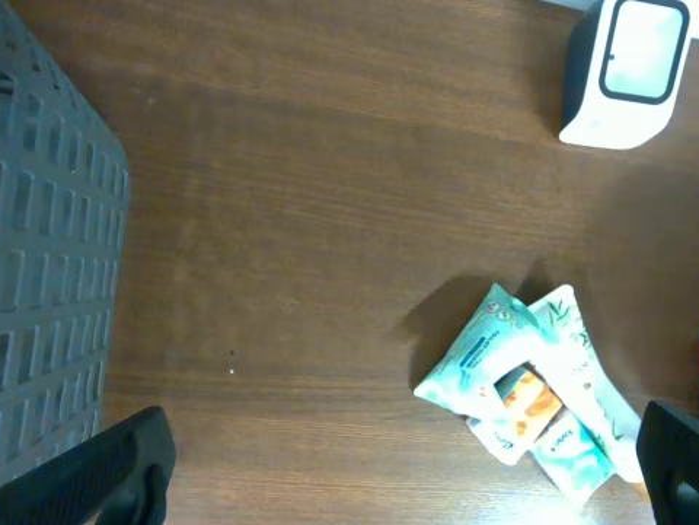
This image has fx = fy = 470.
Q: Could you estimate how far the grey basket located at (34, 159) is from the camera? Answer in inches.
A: 8.7 inches.
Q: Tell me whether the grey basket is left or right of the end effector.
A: Left.
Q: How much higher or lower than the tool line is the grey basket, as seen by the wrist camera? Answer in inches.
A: Up by 0.8 inches.
